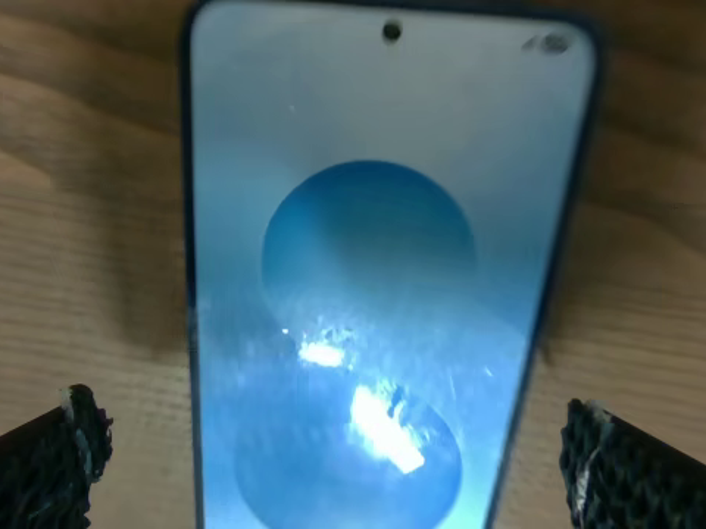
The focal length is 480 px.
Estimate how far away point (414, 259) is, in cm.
10.5
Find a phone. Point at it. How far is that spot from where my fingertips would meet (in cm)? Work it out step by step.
Where the fingertips would meet: at (331, 434), depth ≈ 9.5 cm
Phone: at (386, 122), depth ≈ 9.6 cm
Ahead = object depth - fingertip depth = 9.6 - 9.5 = 0.1 cm
Right of the fingertips ≈ 1.1 cm
Down from the fingertips ≈ -6.2 cm
Straight-line distance = √(ahead² + right² + down²) = √(0.1² + 1.1² + (-6.2)²) = 6.3 cm
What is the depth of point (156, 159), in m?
0.10
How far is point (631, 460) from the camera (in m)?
0.08
